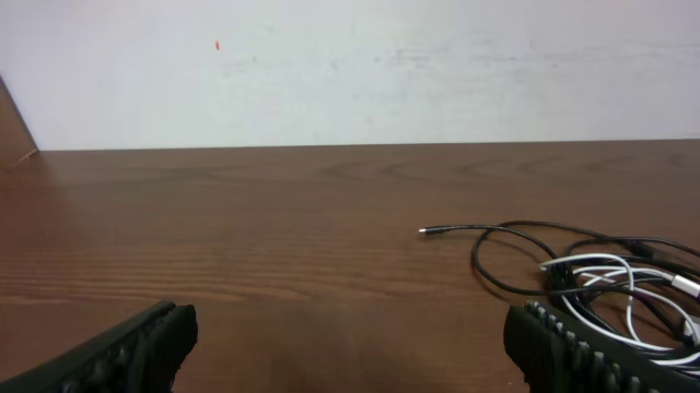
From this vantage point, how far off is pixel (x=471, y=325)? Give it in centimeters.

29.3 cm

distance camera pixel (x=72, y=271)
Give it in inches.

14.1 in

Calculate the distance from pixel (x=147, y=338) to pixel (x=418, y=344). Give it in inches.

9.5 in

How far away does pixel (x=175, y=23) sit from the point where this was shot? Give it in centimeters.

52.1 cm

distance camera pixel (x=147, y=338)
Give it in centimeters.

7.6 cm

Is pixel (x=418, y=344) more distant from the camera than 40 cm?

no

